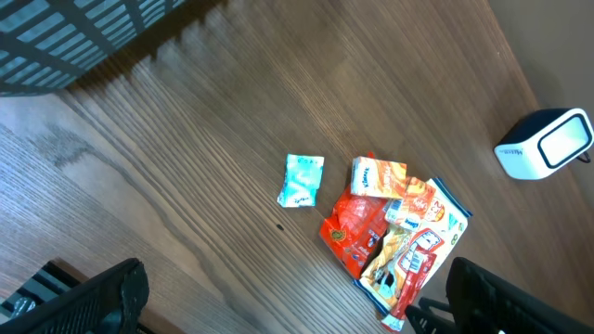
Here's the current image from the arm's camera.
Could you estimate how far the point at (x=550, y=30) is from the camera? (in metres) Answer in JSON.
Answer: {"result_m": 0.486}
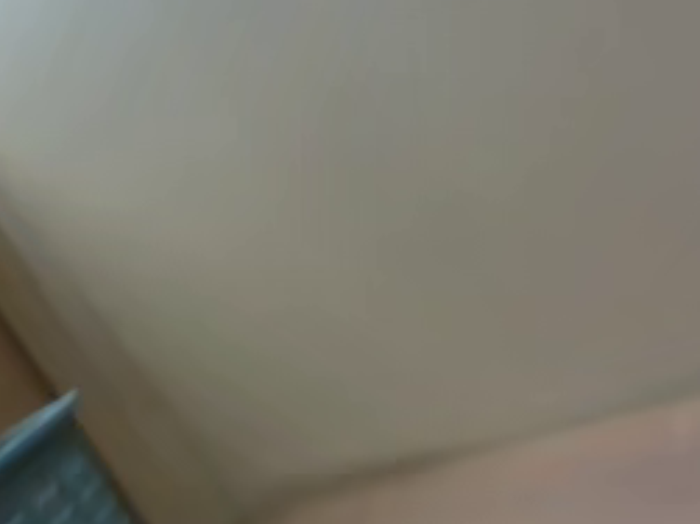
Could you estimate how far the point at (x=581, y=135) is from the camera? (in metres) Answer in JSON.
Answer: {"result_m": 0.680}
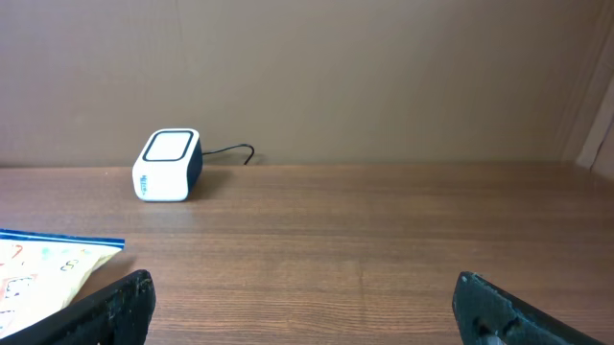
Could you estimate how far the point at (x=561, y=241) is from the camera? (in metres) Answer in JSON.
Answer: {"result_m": 0.394}
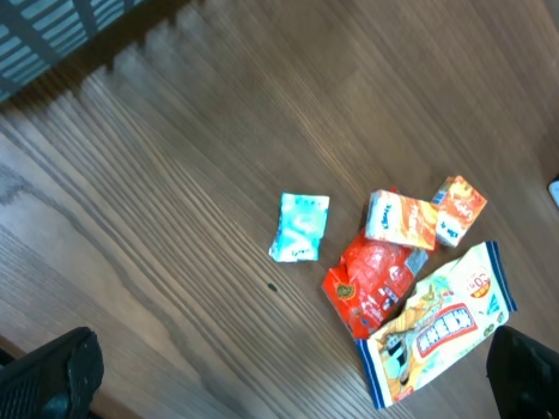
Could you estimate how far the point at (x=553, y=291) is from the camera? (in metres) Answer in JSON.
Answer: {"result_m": 0.563}
